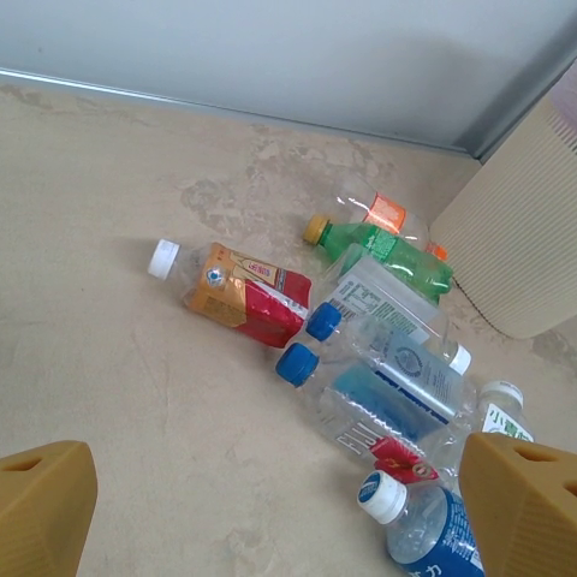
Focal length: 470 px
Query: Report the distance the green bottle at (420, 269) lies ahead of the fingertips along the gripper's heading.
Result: 37.3 cm.
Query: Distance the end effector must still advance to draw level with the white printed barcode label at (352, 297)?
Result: 31.6 cm.
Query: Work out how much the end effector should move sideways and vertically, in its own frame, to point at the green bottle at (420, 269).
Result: 15.2 cm to the right; 12.6 cm down.
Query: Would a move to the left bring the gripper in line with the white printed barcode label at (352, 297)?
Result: No.
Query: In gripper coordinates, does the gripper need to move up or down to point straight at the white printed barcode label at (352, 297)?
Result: Down.
